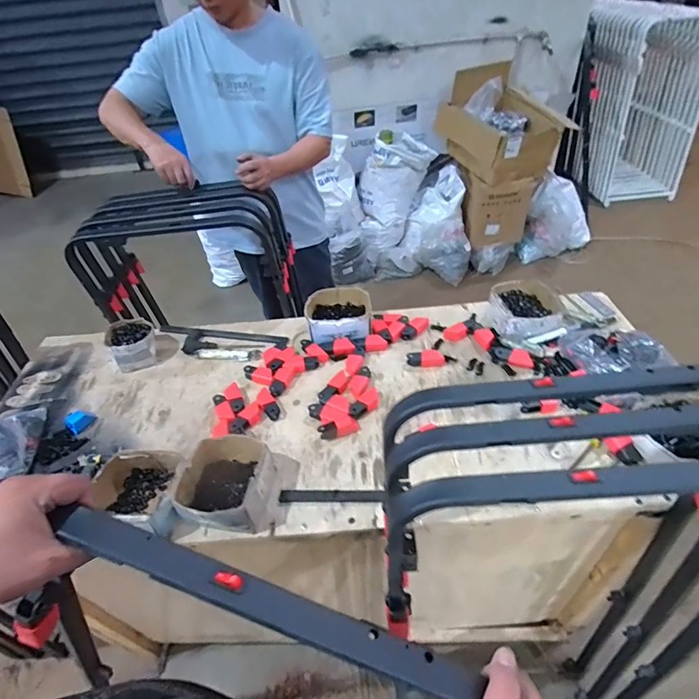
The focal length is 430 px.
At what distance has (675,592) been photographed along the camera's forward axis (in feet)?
2.546

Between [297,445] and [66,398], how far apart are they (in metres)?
0.618

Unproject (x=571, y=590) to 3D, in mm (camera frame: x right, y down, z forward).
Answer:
(550, 599, 1069)

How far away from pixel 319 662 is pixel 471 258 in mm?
2306

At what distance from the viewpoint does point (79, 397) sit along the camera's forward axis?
3.453 feet

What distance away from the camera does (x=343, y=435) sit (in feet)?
2.947

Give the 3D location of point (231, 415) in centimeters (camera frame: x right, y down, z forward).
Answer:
(-26.0, 14.6, 95.4)

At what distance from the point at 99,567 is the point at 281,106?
1.361 m

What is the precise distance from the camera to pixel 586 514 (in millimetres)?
764

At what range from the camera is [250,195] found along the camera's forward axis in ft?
3.663

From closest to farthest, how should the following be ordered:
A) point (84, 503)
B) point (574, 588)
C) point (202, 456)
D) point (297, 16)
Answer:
1. point (84, 503)
2. point (202, 456)
3. point (574, 588)
4. point (297, 16)

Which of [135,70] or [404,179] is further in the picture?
[404,179]

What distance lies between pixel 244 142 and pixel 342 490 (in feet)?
3.424

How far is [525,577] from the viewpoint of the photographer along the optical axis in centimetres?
101.6

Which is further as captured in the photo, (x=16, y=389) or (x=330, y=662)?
(x=330, y=662)

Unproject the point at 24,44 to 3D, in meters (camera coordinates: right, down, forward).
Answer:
(-0.463, -0.434, 0.614)

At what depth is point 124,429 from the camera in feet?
3.193

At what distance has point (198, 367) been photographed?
3.675 ft

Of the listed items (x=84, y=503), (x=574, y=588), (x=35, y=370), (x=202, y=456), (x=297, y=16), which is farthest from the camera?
(x=297, y=16)

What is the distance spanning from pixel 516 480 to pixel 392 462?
0.466ft

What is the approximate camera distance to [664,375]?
0.543 metres

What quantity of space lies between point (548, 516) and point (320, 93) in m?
1.229
